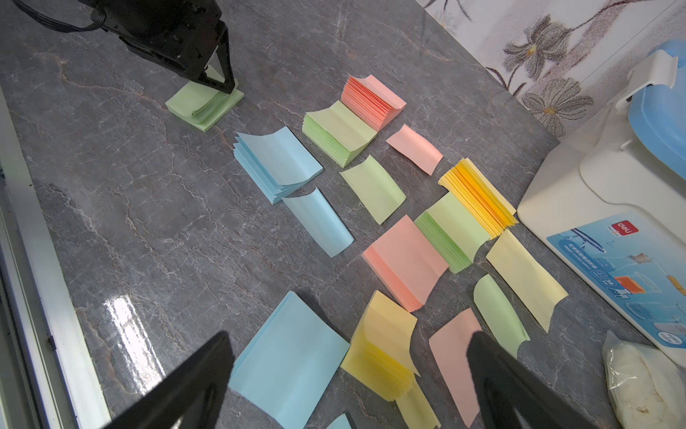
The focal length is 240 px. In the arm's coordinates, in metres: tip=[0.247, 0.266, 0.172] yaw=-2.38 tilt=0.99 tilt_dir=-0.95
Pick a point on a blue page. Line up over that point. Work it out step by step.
Blue page: at (289, 361)
Spot straight below the gripper: (314, 350)
Offset right in the image ≈ -0.022 m
Offset up in the image ≈ -0.007 m
Image right, in the arm's axes = (cos(yaw), sin(yaw)) = (cos(-2.38), sin(-2.38)) = (-0.724, -0.690)
Image up, in the arm's axes = (-sin(yaw), cos(yaw)) = (0.690, -0.724)
Move = offset right × image right + offset up × image up = -0.022 × (-0.724, -0.690) + (-0.007) × (0.690, -0.724) = (0.011, 0.020) m
Goal = tip + move = (0.247, 0.266) + (0.011, 0.020) = (0.258, 0.286) m
Distance to move = √(0.011² + 0.020²) = 0.023 m
Lined up already (within 0.02 m)? 0.023 ≥ 0.02, so no
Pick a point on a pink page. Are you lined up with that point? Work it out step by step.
Pink page: at (406, 140)
Spot straight below the gripper: (314, 350)
Offset right in the image ≈ 0.120 m
Offset up in the image ≈ 0.271 m
Image right, in the arm's axes = (cos(yaw), sin(yaw)) = (cos(-2.38), sin(-2.38)) = (-0.724, -0.690)
Image up, in the arm's axes = (-sin(yaw), cos(yaw)) = (0.690, -0.724)
Move = offset right × image right + offset up × image up = 0.120 × (-0.724, -0.690) + 0.271 × (0.690, -0.724) = (0.100, -0.279) m
Goal = tip + move = (0.247, 0.266) + (0.100, -0.279) = (0.347, -0.013) m
Distance to move = √(0.100² + (-0.279)²) = 0.296 m
Lined up (within 0.02 m)? 0.296 ≥ 0.02, so no
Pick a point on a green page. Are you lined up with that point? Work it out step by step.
Green page: at (494, 306)
Spot straight below the gripper: (314, 350)
Offset right in the image ≈ 0.213 m
Offset up in the image ≈ 0.048 m
Image right, in the arm's axes = (cos(yaw), sin(yaw)) = (cos(-2.38), sin(-2.38)) = (-0.724, -0.690)
Image up, in the arm's axes = (-sin(yaw), cos(yaw)) = (0.690, -0.724)
Move = offset right × image right + offset up × image up = 0.213 × (-0.724, -0.690) + 0.048 × (0.690, -0.724) = (-0.121, -0.182) m
Goal = tip + move = (0.247, 0.266) + (-0.121, -0.182) = (0.126, 0.084) m
Distance to move = √((-0.121)² + (-0.182)²) = 0.219 m
Lined up (within 0.02 m)? 0.219 ≥ 0.02, so no
